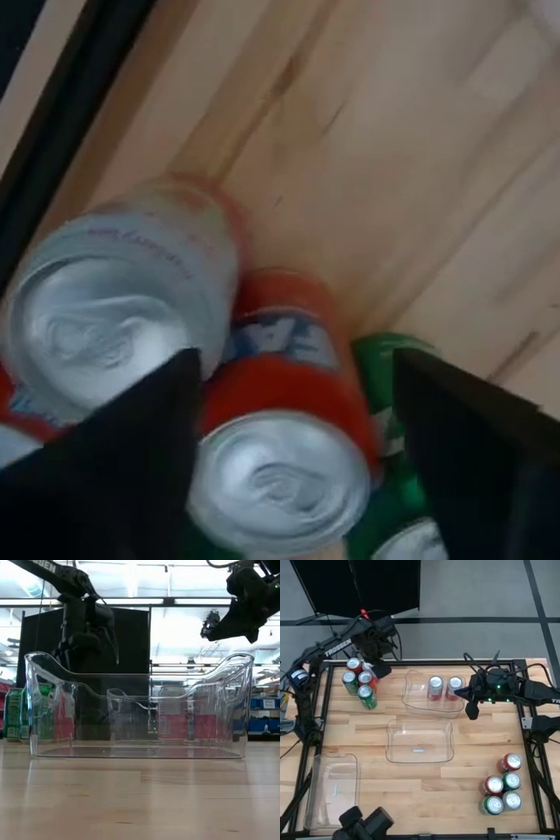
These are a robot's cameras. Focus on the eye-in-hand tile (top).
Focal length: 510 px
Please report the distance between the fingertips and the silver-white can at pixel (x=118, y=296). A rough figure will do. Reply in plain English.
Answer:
5 centimetres, roughly.
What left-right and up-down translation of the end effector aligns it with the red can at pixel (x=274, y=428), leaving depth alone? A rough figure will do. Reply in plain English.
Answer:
That's 0 centimetres left and 3 centimetres down.
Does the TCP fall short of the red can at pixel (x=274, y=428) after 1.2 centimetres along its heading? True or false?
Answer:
True.
